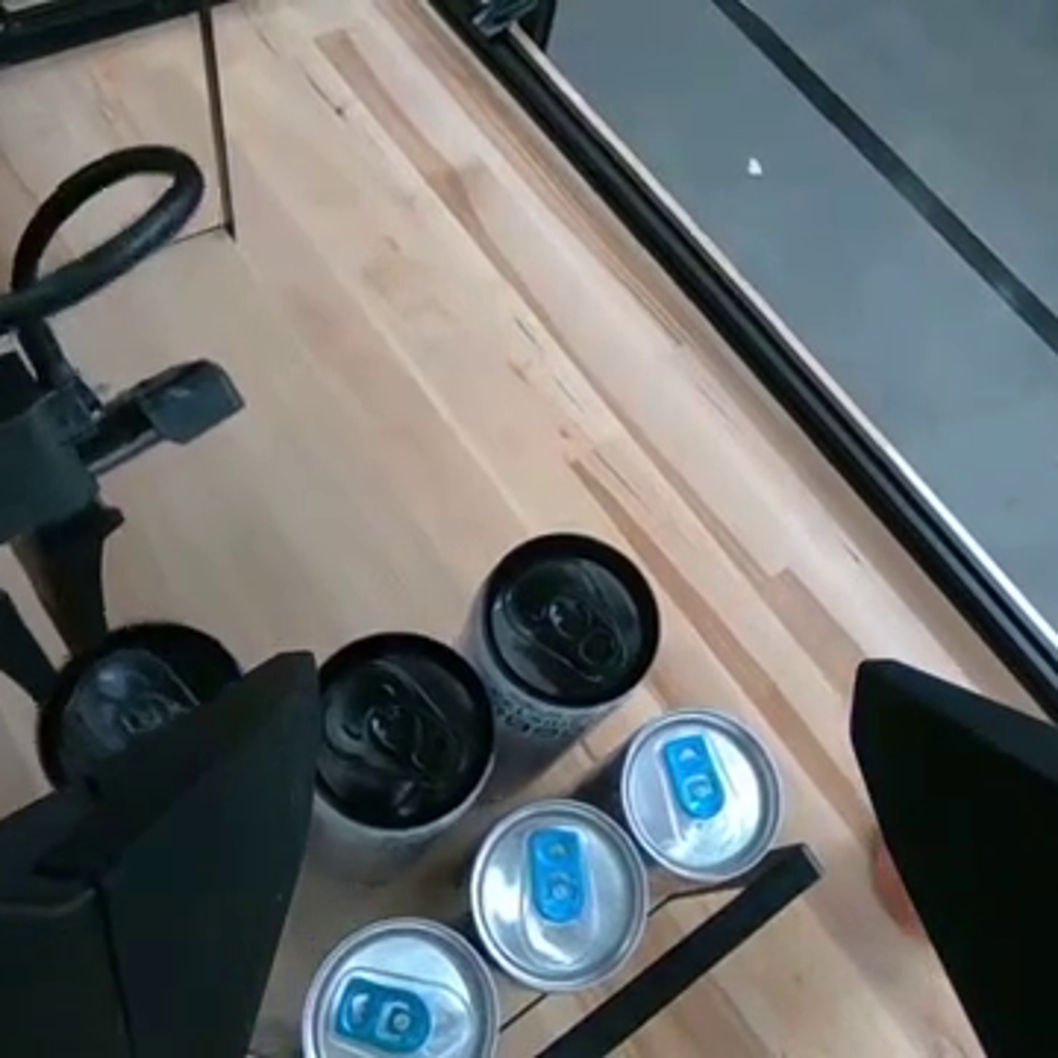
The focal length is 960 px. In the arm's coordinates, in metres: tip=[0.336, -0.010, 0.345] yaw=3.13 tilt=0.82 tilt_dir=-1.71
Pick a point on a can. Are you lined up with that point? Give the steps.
Can: pixel (556, 871)
Spot straight below the gripper: (471, 865)
Error right in the picture: about 0.024 m
Error up in the picture: about -0.002 m
Picture right, in the arm's axes = (cos(yaw), sin(yaw)) = (cos(3.13), sin(3.13)) = (-1.000, 0.012)
Picture up, in the arm's axes = (-sin(yaw), cos(yaw)) = (-0.012, -1.000)
Move = error right * picture right + error up * picture up = 0.024 * (-1.000, 0.012) + (-0.002) * (-0.012, -1.000) = (-0.024, 0.002) m
New position = tip + move = (0.336, -0.010) + (-0.024, 0.002) = (0.312, -0.008) m
Distance to move = sqrt((-0.024)^2 + 0.002^2) = 0.024 m
Lined up (within 0.02 m)? 0.024 >= 0.02, so no
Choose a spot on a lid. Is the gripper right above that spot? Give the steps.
Lid: pixel (700, 792)
Spot straight below the gripper: (471, 865)
Error right in the picture: about 0.070 m
Error up in the picture: about 0.023 m
Picture right, in the arm's axes = (cos(yaw), sin(yaw)) = (cos(3.13), sin(3.13)) = (-1.000, 0.012)
Picture up, in the arm's axes = (-sin(yaw), cos(yaw)) = (-0.012, -1.000)
Move = error right * picture right + error up * picture up = 0.070 * (-1.000, 0.012) + 0.023 * (-0.012, -1.000) = (-0.070, -0.022) m
New position = tip + move = (0.336, -0.010) + (-0.070, -0.022) = (0.266, -0.032) m
Distance to move = sqrt((-0.070)^2 + (-0.022)^2) = 0.073 m
Lined up (within 0.02 m)? 0.073 >= 0.02, so no
